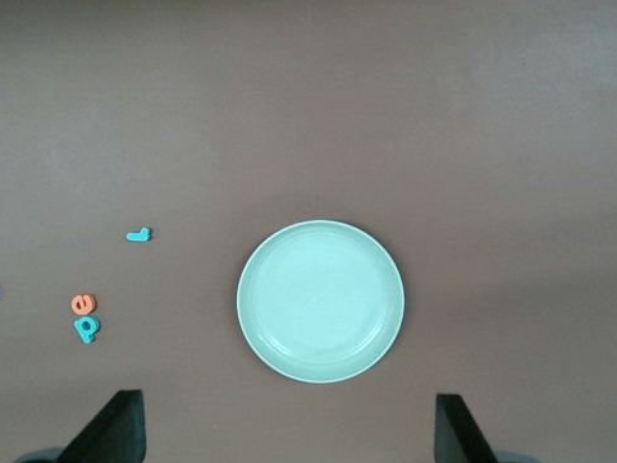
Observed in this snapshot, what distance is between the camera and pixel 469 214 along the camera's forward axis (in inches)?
23.45

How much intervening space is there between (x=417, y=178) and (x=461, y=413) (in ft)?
1.59

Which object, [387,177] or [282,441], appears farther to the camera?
[282,441]

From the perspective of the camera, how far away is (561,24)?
567 mm

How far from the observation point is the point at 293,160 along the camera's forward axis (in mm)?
595

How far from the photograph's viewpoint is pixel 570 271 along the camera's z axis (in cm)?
59.9

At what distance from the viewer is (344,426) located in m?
0.63

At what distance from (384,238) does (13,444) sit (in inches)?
21.26

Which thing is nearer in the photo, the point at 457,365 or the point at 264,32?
the point at 264,32

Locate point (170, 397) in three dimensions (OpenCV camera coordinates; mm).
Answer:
(-173, 209, 632)

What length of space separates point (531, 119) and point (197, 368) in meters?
0.51

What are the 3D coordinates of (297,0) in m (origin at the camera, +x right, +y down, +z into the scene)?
(-0.013, -0.270, 0.573)

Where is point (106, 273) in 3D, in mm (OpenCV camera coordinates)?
(-247, 51, 617)

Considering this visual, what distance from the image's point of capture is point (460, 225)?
0.60 meters

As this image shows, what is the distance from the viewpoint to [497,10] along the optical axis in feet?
1.86

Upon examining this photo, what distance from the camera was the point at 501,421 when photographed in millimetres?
622

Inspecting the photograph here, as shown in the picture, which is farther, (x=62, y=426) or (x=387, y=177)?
(x=62, y=426)

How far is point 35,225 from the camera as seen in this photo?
613 mm

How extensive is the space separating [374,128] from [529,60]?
201mm

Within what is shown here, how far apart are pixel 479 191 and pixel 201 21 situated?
387 millimetres

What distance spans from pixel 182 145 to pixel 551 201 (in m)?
0.45
